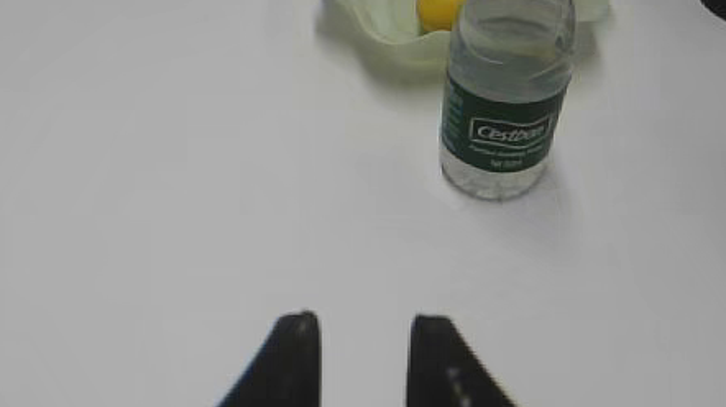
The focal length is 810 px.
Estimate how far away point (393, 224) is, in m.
0.45
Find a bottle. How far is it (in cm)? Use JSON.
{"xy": [514, 25], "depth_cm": 38.0}
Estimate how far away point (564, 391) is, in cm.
38.1
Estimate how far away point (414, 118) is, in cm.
50.7
